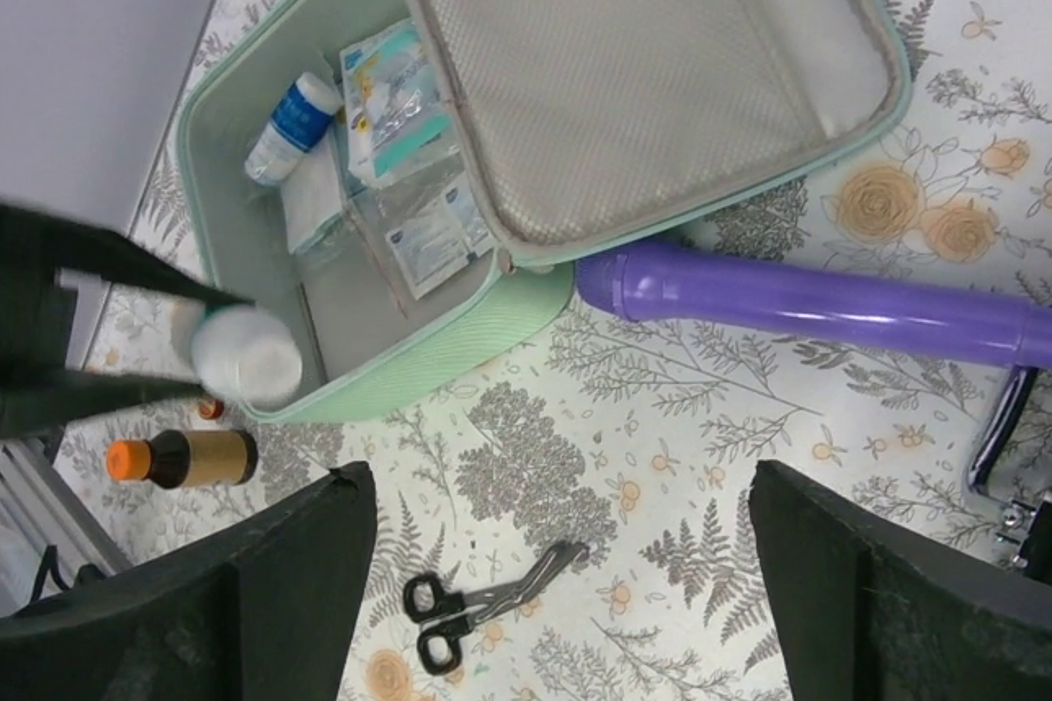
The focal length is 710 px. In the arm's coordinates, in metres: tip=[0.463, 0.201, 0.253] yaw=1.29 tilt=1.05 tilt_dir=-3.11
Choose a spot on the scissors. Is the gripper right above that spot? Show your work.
Scissors: at (446, 611)
Going straight down, the gripper lands at: (796, 459)
Error right in the picture ≈ -0.226 m
Error up in the picture ≈ -0.098 m
Picture right, in the arm's axes = (cos(yaw), sin(yaw)) = (cos(1.29), sin(1.29)) = (0.277, 0.961)
Picture up, in the arm's axes = (-sin(yaw), cos(yaw)) = (-0.961, 0.277)
Move = error right × picture right + error up × picture up = -0.226 × (0.277, 0.961) + (-0.098) × (-0.961, 0.277) = (0.032, -0.244) m
New position = tip + move = (0.463, 0.201) + (0.032, -0.244) = (0.495, -0.043) m
Distance to move = √(0.032² + (-0.244)²) = 0.246 m
Lined up (within 0.02 m)? 0.246 ≥ 0.02, so no
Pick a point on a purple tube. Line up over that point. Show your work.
Purple tube: at (649, 280)
Going straight down, the gripper lands at: (796, 459)
Error right in the picture ≈ -0.061 m
Error up in the picture ≈ 0.093 m
Picture right, in the arm's axes = (cos(yaw), sin(yaw)) = (cos(1.29), sin(1.29)) = (0.277, 0.961)
Picture up, in the arm's axes = (-sin(yaw), cos(yaw)) = (-0.961, 0.277)
Move = error right × picture right + error up × picture up = -0.061 × (0.277, 0.961) + 0.093 × (-0.961, 0.277) = (-0.106, -0.033) m
New position = tip + move = (0.463, 0.201) + (-0.106, -0.033) = (0.357, 0.168) m
Distance to move = √((-0.106)² + (-0.033)²) = 0.111 m
Lined up to begin with (within 0.02 m)? 0.111 ≥ 0.02, so no
